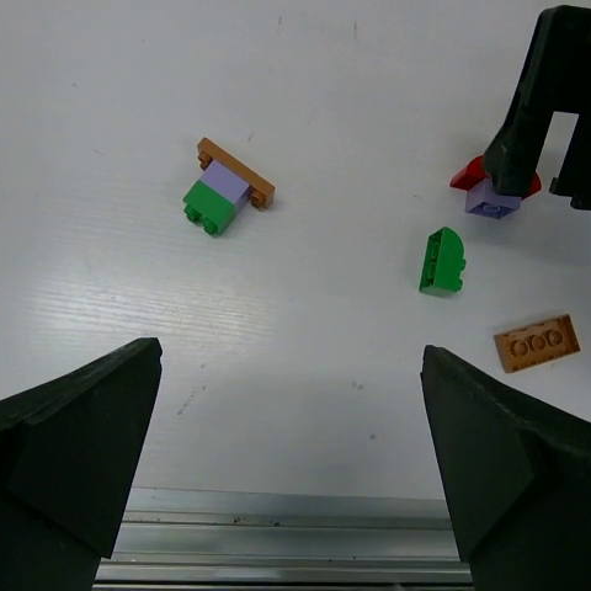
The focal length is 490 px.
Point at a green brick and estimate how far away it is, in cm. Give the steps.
Position in the image: (445, 261)
Edge pixels: (440, 292), (448, 228)
Size in the image = √((448 − 440)² + (292 − 228)²) = 64 px
Physical size ≈ 4.9 cm
Depth = focal length × physical size ÷ size in the image = 490 × 4.9 ÷ 64 = 37.5 cm
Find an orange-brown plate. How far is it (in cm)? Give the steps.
Position in the image: (536, 344)
Edge pixels: (530, 324), (542, 362)
Size in the image = √((542 − 530)² + (362 − 324)²) = 40 px
Physical size ≈ 3.2 cm
Depth = focal length × physical size ÷ size in the image = 490 × 3.2 ÷ 40 = 39.2 cm
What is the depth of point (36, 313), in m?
0.349
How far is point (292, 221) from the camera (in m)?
0.381
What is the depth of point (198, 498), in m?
0.352
